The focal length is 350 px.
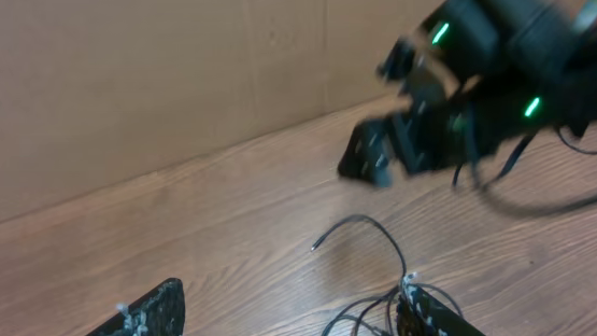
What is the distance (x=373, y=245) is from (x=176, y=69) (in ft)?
1.48

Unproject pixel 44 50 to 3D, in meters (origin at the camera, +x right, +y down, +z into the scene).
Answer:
(-0.346, -0.160, 0.472)

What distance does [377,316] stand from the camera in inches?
21.88

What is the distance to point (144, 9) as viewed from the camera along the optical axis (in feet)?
1.58

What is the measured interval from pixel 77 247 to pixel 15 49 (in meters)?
0.36

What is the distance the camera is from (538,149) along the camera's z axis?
0.72 meters

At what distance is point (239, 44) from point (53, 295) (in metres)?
0.54

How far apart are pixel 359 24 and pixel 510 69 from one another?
430mm

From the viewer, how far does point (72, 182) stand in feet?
2.20

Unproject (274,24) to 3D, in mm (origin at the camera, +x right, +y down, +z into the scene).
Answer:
(-39, -235, 574)

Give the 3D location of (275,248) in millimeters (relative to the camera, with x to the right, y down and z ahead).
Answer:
(-41, 144, 627)

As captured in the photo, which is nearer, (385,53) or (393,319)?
(393,319)

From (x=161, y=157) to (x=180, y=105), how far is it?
0.463ft

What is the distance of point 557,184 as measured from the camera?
26.61 inches

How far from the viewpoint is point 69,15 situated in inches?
17.81

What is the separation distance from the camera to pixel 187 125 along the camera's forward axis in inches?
26.42

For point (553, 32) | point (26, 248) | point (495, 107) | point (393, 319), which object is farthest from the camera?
point (26, 248)

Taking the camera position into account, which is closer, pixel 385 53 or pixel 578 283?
pixel 578 283

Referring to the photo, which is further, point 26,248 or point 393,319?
point 26,248

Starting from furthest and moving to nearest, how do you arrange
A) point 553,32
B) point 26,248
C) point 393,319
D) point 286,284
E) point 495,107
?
1. point 26,248
2. point 286,284
3. point 393,319
4. point 495,107
5. point 553,32

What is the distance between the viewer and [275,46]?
0.61m

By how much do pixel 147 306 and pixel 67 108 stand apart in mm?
596

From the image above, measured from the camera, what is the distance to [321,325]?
0.55 meters
